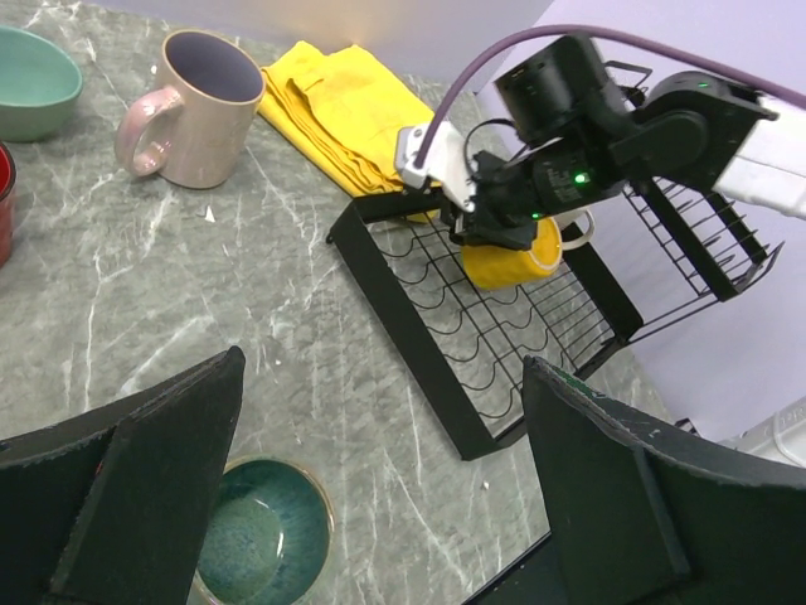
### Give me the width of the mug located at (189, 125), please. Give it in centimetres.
About 9.0 cm.

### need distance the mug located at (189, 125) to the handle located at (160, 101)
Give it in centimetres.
About 3.2 cm.

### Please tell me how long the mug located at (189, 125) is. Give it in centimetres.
About 13.5 cm.

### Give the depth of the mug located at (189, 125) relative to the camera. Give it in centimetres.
About 41.5 cm.

